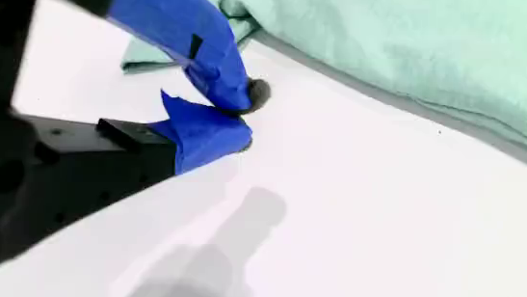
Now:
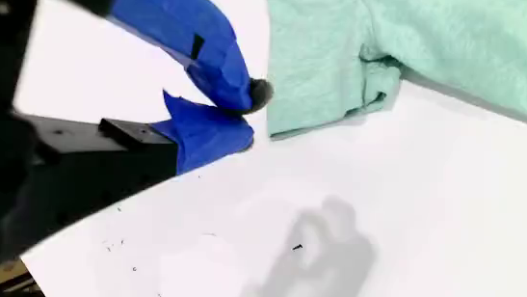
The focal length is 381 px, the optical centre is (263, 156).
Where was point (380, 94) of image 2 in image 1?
hidden
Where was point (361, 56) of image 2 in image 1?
[224, 10]
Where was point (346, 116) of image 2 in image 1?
hidden
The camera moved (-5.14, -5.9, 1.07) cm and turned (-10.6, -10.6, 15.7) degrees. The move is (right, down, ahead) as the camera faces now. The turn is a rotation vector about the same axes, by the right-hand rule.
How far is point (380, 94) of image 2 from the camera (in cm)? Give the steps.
Same point in image 1: hidden, so can't triangulate
Depth by eye ≈ 15.7 cm
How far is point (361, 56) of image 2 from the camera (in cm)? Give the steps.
Same point in image 1: (224, 10)
Lens distortion: small
With the camera's turn undone = (224, 10) rotated by (10.6, 10.6, -15.7) degrees = (242, -67)
Shift in y = -67 - 56 = -123 px
Pixels from centre = -67 - 156 = -223 px
Depth = (focal length · move down - pixels from centre · move ahead) / shift = (381 · (-5.9) - (-223) · 1.07) / (-123) = (-2247.9 - (-238.61)) / (-123) = -2009.29 / (-123) = 16.3 cm
